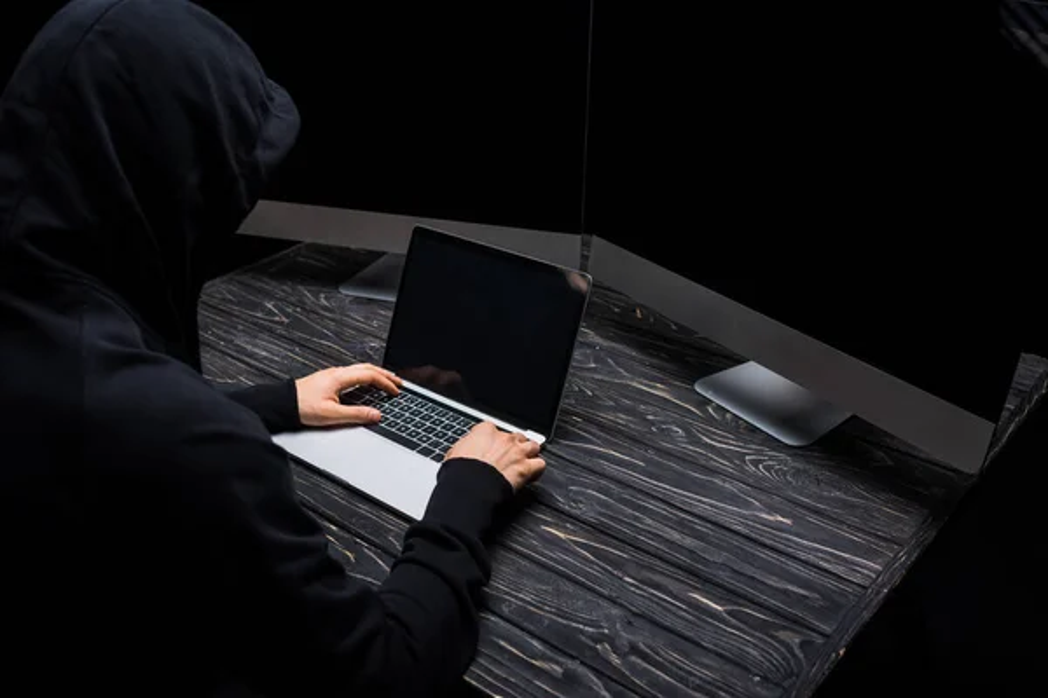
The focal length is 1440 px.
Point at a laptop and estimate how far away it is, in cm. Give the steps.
Pixel: (456, 367)
Endpoints: (348, 482), (547, 266)
Apparent span = sqrt((547 - 348)^2 + (482 - 266)^2) = 294 px
True span ≈ 41.1 cm
Depth = focal length * true span / apparent span = 1440 * 41.1 / 294 = 201.3 cm
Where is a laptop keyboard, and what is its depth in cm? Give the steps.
Pixel: (413, 421)
Endpoints: (343, 393), (461, 437)
Apparent span = sqrt((461 - 343)^2 + (437 - 393)^2) = 126 px
True span ≈ 17.5 cm
Depth = focal length * true span / apparent span = 1440 * 17.5 / 126 = 200.0 cm
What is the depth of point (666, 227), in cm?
213.7
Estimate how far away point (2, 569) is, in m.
1.477
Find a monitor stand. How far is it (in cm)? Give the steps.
Pixel: (772, 403)
Endpoints: (701, 379), (834, 426)
Apparent span = sqrt((834 - 701)^2 + (426 - 379)^2) = 141 px
True span ≈ 20.5 cm
Depth = focal length * true span / apparent span = 1440 * 20.5 / 141 = 209.4 cm
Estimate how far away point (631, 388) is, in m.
2.142
